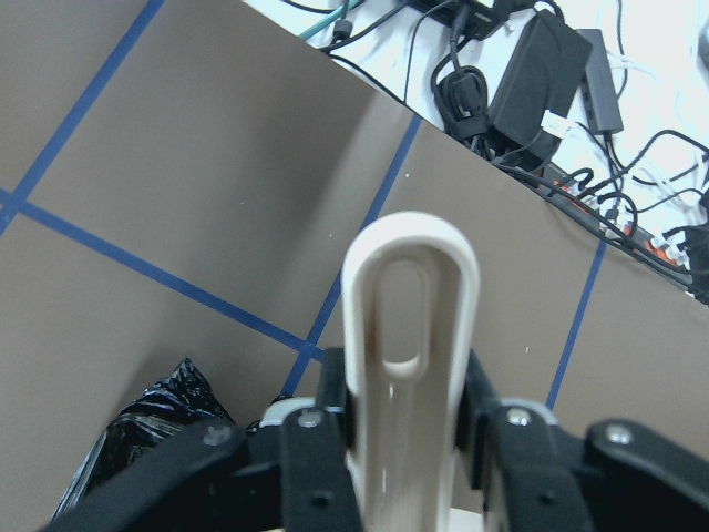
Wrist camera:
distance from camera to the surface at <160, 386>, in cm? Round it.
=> 37
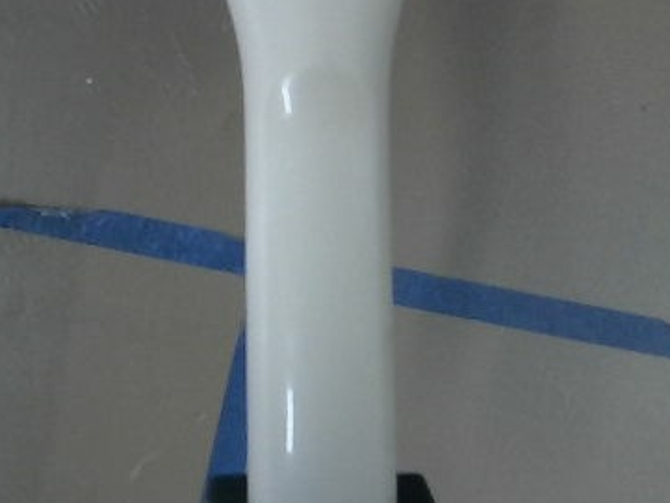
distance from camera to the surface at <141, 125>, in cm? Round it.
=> 20
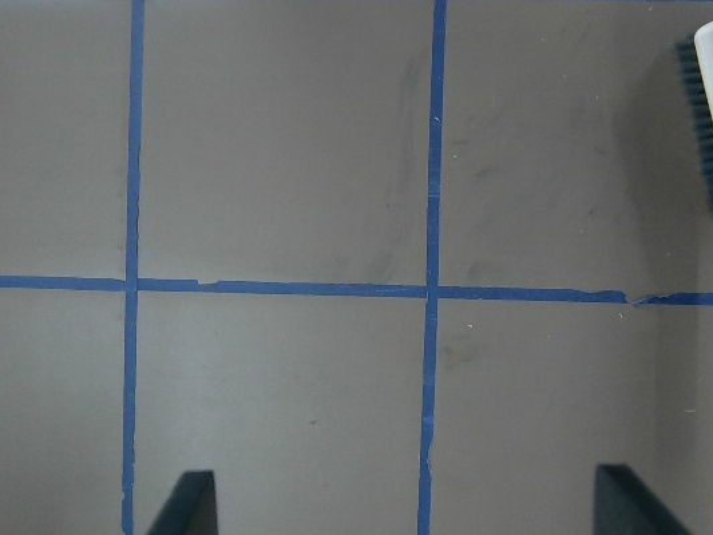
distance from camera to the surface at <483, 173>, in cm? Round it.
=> 49
